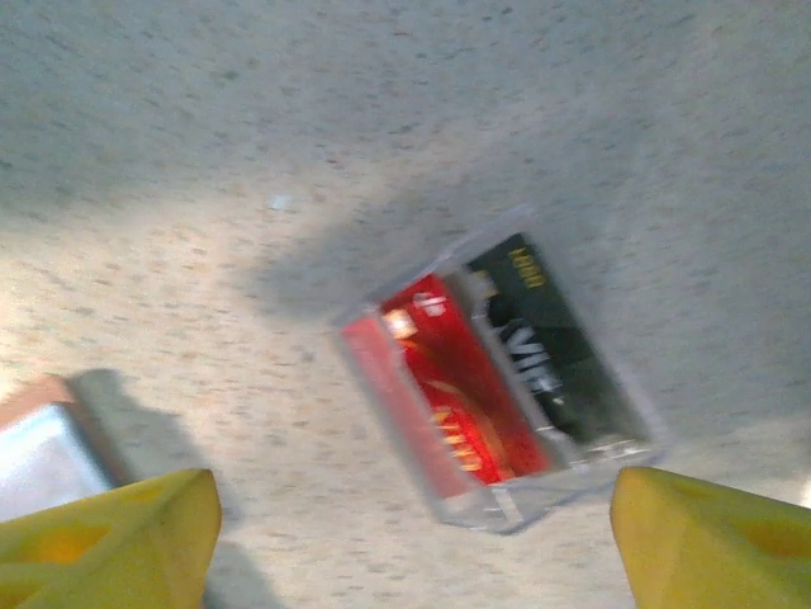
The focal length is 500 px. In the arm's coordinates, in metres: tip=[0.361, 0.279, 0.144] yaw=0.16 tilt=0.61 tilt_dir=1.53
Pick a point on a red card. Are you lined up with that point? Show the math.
Red card: pixel (444, 382)
Going straight down, the gripper lands at: (372, 426)
Offset right in the picture: about 0.026 m
Offset up in the picture: about 0.020 m
Picture right, in the arm's axes = (cos(yaw), sin(yaw)) = (cos(0.16), sin(0.16)) = (0.987, 0.159)
Picture up, in the arm's axes = (-sin(yaw), cos(yaw)) = (-0.159, 0.987)
Move = offset right * picture right + offset up * picture up = 0.026 * (0.987, 0.159) + 0.020 * (-0.159, 0.987) = (0.022, 0.024) m
New position = tip + move = (0.361, 0.279) + (0.022, 0.024) = (0.383, 0.303) m
Length of the move = sqrt(0.022^2 + 0.024^2) = 0.033 m
Lined up (within 0.02 m)? 0.033 >= 0.02, so no
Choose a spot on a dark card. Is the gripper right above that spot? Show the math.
Dark card: pixel (551, 344)
Going straight down, the gripper lands at: (372, 426)
Offset right in the picture: about 0.062 m
Offset up in the picture: about 0.034 m
Picture right, in the arm's axes = (cos(yaw), sin(yaw)) = (cos(0.16), sin(0.16)) = (0.987, 0.159)
Picture up, in the arm's axes = (-sin(yaw), cos(yaw)) = (-0.159, 0.987)
Move = offset right * picture right + offset up * picture up = 0.062 * (0.987, 0.159) + 0.034 * (-0.159, 0.987) = (0.056, 0.043) m
New position = tip + move = (0.361, 0.279) + (0.056, 0.043) = (0.417, 0.322) m
Length of the move = sqrt(0.056^2 + 0.043^2) = 0.071 m
Lined up (within 0.02 m)? 0.071 >= 0.02, so no
